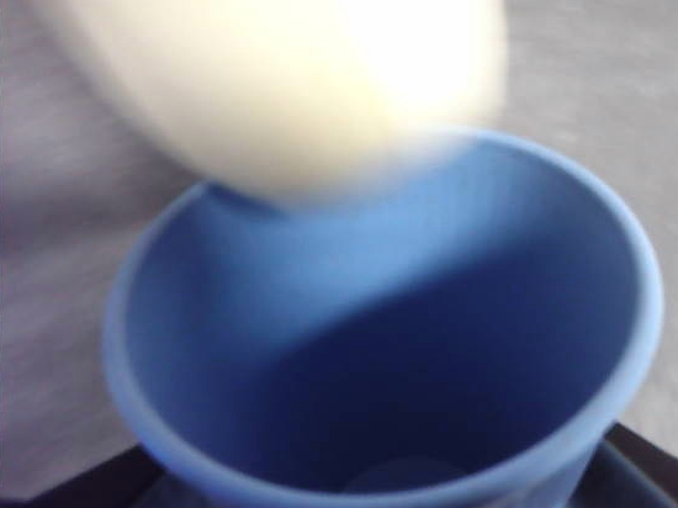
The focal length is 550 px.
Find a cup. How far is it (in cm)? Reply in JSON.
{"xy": [390, 374], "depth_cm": 14.3}
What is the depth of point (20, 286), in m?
0.139
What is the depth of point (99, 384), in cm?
15.8
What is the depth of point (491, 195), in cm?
10.5
